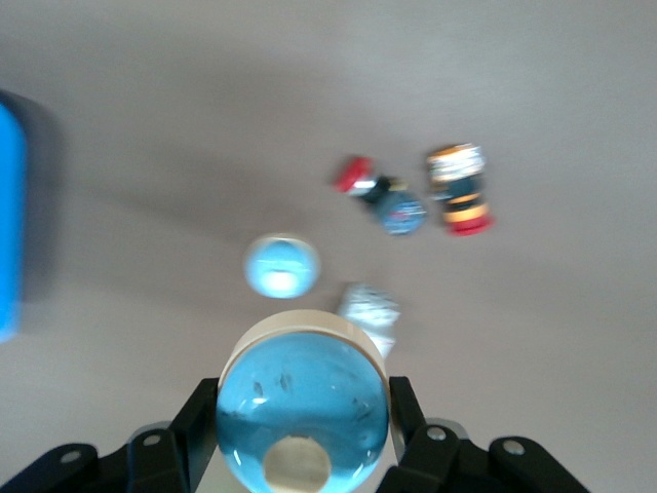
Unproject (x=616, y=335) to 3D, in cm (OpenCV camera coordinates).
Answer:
(31.6, 9.7, 43.6)

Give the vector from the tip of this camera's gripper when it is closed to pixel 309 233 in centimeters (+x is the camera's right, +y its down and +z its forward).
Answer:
(-1.0, -7.4, 23.1)

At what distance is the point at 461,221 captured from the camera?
1.172 feet

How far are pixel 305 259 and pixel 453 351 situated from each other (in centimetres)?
20.8

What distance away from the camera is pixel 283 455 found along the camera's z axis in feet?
0.369

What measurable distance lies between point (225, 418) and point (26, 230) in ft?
1.300

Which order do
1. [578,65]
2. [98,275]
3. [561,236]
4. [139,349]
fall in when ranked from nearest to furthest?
[578,65] → [561,236] → [98,275] → [139,349]

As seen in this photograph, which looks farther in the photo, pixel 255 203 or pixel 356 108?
pixel 255 203

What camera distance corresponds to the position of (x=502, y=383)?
18.39 inches

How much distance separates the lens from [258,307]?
0.431 meters

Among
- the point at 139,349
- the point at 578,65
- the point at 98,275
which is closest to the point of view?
the point at 578,65

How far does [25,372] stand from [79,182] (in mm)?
267

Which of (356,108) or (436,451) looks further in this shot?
(356,108)

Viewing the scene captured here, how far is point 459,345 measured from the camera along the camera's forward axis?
446 mm

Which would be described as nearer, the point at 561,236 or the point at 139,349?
the point at 561,236

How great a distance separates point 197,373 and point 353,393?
399 mm

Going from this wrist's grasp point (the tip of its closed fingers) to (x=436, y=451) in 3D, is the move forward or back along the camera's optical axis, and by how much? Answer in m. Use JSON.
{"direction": "back", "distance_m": 0.060}

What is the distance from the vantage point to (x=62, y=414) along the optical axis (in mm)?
502

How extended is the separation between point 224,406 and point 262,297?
30.3 cm

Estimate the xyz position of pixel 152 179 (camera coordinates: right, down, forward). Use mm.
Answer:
(-169, -65, 375)

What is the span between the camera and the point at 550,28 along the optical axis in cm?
31.7

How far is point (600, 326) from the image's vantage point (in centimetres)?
43.2

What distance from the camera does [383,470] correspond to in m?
0.531

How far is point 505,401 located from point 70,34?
1.907 feet

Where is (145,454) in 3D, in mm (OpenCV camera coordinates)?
(-49, 55, 104)

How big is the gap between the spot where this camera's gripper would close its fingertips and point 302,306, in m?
0.267

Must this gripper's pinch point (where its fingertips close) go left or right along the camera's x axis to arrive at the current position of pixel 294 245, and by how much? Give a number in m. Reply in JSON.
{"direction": "left", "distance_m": 0.024}
